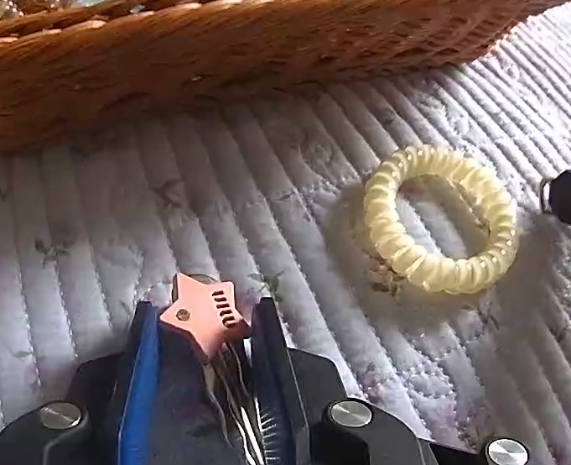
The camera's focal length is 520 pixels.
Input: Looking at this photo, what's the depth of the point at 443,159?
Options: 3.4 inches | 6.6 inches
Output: 6.6 inches
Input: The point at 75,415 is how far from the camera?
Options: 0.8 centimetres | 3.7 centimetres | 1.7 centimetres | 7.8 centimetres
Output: 7.8 centimetres
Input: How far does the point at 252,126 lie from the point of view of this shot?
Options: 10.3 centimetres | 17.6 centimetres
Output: 17.6 centimetres
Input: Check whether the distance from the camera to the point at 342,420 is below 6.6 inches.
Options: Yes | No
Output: Yes
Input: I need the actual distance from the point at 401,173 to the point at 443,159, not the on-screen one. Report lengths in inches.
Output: 0.7 inches
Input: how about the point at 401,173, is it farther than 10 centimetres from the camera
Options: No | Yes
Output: Yes
